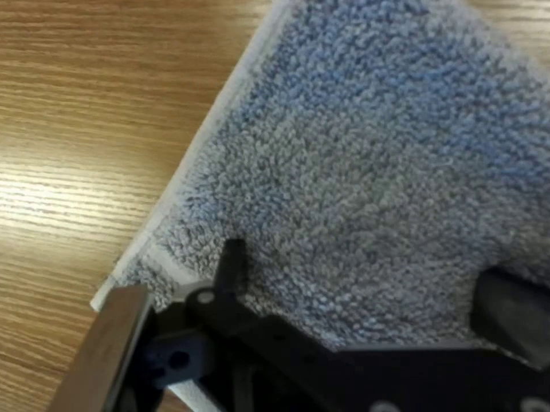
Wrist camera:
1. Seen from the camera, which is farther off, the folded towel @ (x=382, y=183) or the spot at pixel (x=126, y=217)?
the spot at pixel (x=126, y=217)
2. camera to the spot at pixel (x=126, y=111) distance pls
18.9 centimetres
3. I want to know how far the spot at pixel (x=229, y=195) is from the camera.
16.3 centimetres
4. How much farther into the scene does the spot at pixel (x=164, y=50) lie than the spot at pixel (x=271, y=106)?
2.5 centimetres
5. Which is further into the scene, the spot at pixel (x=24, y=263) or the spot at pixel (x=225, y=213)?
the spot at pixel (x=24, y=263)
